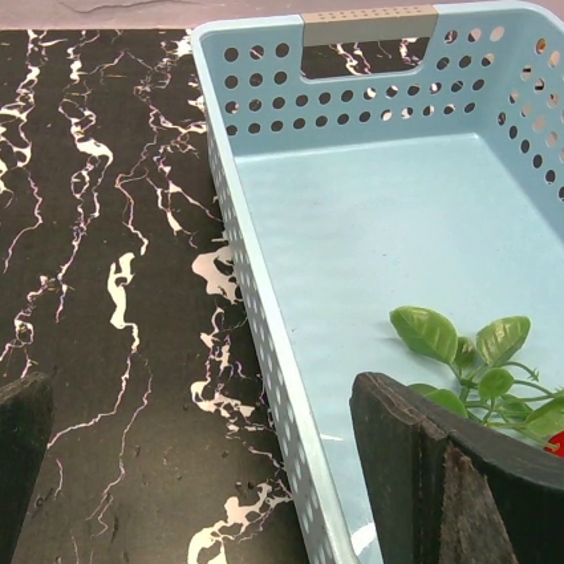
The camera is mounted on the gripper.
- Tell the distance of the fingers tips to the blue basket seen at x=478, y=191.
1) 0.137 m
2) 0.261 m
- 2)
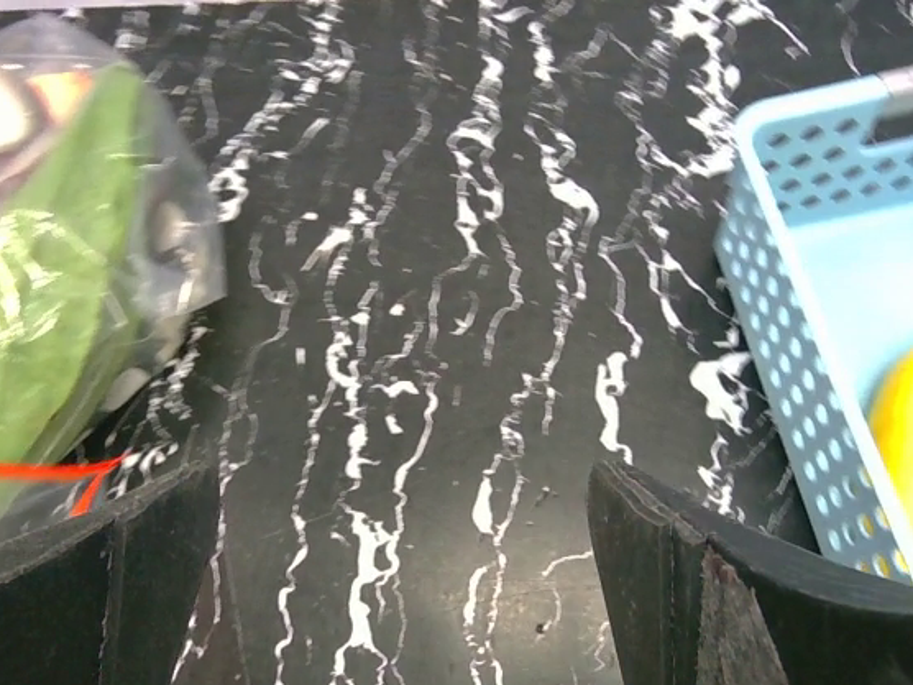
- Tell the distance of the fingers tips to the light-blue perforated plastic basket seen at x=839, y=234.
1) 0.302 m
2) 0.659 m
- 1)
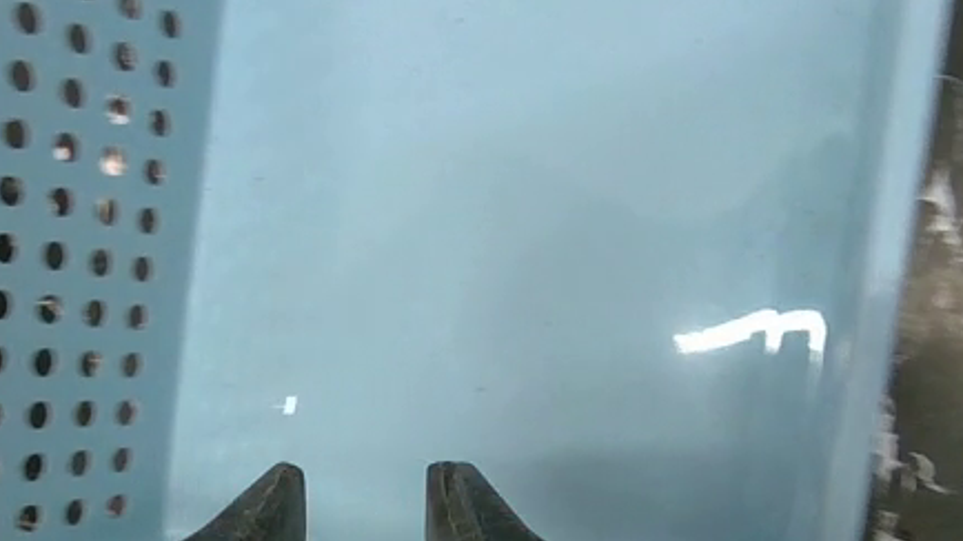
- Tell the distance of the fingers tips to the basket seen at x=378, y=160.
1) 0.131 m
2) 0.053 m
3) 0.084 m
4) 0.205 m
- 1)
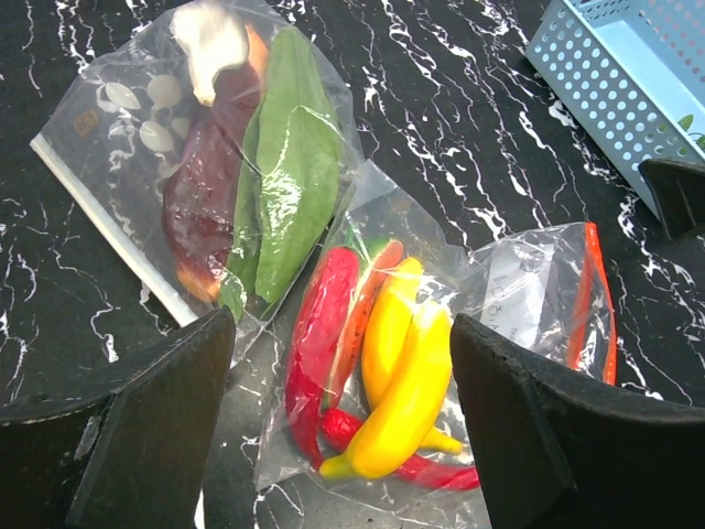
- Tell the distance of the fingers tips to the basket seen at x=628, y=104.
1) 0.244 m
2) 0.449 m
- 2)
